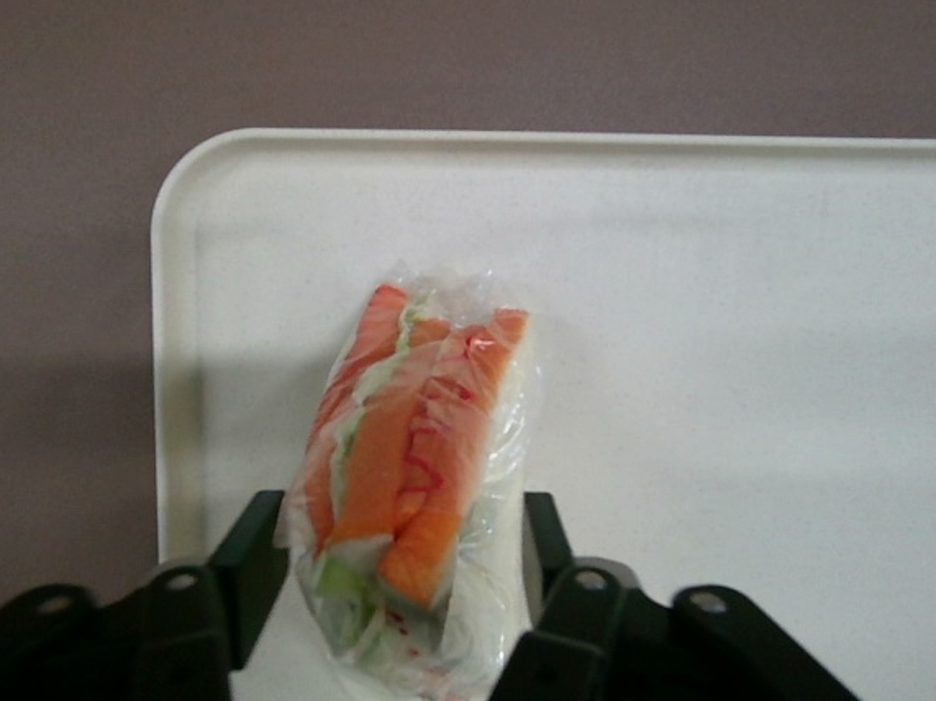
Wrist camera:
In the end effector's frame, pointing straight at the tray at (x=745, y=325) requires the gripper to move up.
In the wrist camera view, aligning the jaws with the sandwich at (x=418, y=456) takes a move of 0.4 cm to the right and 2.7 cm up.
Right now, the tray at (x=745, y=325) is 14.2 cm from the gripper tips.
